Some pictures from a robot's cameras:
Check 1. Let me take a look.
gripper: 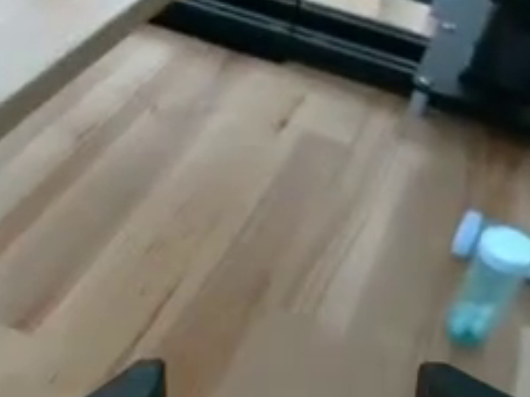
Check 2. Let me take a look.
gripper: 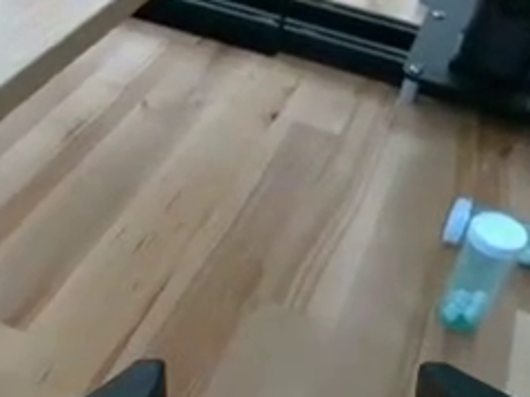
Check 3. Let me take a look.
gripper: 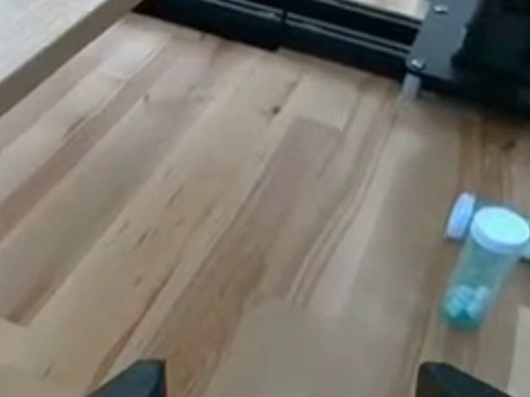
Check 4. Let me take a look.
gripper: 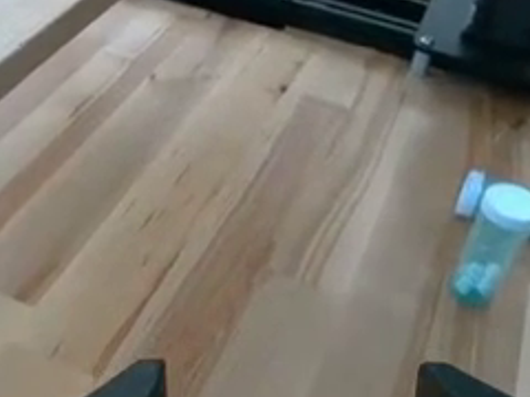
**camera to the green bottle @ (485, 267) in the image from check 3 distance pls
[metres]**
Roughly 0.347 m.

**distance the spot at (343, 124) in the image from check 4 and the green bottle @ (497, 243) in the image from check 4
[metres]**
Roughly 0.167 m.

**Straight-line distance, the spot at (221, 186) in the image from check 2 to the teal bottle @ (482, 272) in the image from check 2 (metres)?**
Roughly 0.166 m.

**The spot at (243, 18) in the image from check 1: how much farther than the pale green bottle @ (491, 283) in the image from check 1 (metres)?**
Roughly 0.240 m.

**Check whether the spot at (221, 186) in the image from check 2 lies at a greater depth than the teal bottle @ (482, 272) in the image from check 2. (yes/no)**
Yes.

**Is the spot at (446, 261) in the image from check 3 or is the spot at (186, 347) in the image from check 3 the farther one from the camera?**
The spot at (446, 261) in the image from check 3.

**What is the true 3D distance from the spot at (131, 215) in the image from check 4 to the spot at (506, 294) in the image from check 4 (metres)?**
Roughly 0.205 m.

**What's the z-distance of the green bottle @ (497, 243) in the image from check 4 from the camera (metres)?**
Roughly 0.345 m.

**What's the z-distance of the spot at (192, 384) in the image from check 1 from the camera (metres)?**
Roughly 0.323 m.

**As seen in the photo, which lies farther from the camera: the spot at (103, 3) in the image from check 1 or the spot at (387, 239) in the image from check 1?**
The spot at (387, 239) in the image from check 1.

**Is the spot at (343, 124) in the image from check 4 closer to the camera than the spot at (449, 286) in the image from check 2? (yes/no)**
No.

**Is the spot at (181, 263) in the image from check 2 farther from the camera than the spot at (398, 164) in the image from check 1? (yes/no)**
No.

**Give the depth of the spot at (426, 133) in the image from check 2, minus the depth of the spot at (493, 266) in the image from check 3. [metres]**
0.177 m.

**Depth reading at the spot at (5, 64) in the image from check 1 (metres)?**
Roughly 0.234 m.

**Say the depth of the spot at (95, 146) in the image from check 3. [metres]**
Roughly 0.451 m.

